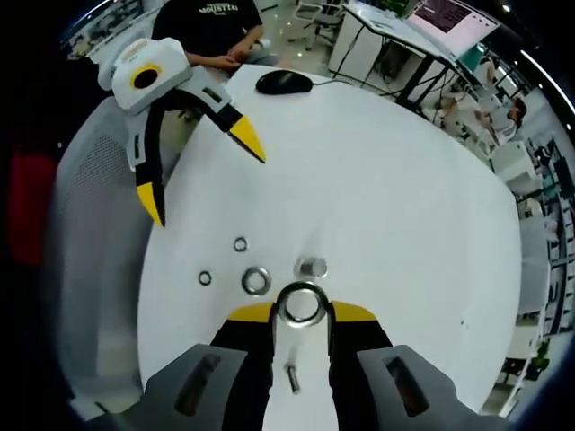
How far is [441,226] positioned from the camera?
0.940ft

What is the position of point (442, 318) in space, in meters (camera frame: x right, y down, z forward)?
(0.282, 0.188, 0.242)

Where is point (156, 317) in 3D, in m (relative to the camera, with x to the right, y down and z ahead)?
(-0.195, 0.140, 0.192)

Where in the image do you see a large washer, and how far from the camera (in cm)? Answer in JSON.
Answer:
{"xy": [300, 303], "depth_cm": 22.6}

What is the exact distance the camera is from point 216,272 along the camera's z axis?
222 millimetres

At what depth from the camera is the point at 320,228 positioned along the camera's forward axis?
0.833 ft

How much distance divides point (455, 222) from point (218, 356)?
0.446 m

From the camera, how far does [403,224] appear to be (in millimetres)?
274

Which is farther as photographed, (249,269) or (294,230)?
(294,230)

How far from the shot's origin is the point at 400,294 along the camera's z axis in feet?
0.803

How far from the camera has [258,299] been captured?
0.724 ft

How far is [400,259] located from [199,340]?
314 mm

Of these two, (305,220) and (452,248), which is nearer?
(305,220)

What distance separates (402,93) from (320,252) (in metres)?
0.781

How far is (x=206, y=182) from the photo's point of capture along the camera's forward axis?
250mm

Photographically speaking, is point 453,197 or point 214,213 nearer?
point 214,213

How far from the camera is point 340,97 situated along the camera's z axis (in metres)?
0.331

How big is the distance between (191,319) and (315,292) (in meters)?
0.185
